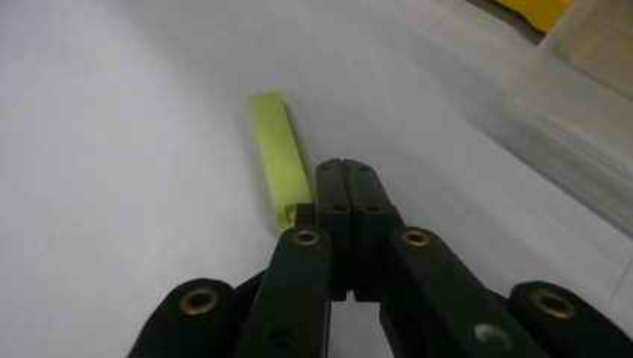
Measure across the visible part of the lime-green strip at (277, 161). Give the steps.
Actual size ≈ 1.3 cm
Edges: (262, 165), (299, 156)
Size in the image = √((299 − 262)² + (165 − 156)²) = 38 px
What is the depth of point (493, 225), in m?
0.12
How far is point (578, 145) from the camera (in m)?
0.13
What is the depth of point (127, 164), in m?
0.12
